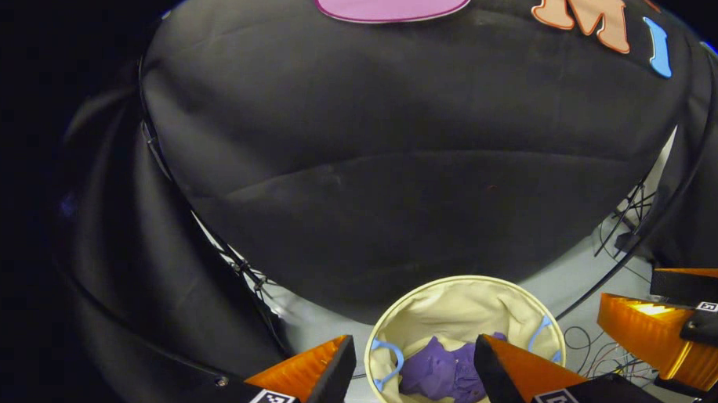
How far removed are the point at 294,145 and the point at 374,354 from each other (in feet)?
1.300

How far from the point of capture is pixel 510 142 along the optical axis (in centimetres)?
37.1

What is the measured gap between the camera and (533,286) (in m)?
0.750

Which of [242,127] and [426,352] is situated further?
[426,352]

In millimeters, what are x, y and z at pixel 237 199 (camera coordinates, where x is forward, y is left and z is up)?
(437, 233, 10)

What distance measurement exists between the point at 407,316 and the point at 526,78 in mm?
537

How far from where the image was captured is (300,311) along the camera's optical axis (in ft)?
2.711

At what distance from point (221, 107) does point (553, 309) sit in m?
1.174

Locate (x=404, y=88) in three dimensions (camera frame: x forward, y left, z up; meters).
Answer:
(0.330, -0.055, 0.191)

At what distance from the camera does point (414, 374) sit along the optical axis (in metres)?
0.477

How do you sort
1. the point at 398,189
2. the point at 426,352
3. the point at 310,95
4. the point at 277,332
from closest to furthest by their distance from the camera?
the point at 310,95 < the point at 398,189 < the point at 426,352 < the point at 277,332

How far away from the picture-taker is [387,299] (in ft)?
2.166

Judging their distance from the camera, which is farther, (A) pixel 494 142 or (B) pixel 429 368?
(B) pixel 429 368

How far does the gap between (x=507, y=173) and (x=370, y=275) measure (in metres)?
0.407

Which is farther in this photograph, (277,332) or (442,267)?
(277,332)

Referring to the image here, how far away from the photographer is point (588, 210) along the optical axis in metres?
0.444

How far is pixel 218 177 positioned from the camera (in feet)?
1.349

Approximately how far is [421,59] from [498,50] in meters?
0.123

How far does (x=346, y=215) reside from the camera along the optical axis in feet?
1.531

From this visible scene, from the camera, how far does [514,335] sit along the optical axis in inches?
14.99

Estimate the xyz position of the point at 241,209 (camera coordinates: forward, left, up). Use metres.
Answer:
(0.450, 0.230, -0.010)

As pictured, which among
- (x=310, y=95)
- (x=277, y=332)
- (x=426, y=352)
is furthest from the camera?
(x=277, y=332)

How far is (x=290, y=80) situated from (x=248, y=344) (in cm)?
60.5
